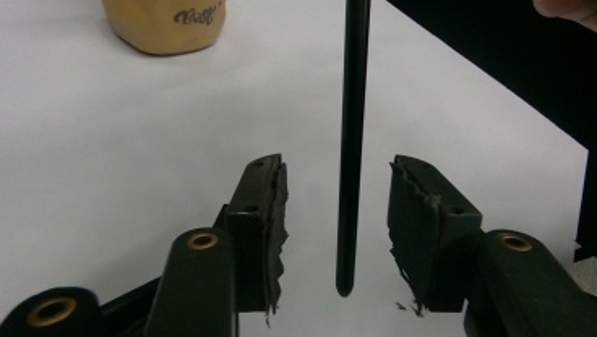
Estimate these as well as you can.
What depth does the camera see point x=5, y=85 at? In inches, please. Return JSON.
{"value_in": 7.5}
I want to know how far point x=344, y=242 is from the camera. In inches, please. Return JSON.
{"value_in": 4.1}
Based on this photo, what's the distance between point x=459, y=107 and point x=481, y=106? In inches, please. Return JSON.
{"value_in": 1.8}
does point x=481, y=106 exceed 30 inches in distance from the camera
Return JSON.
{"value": false}
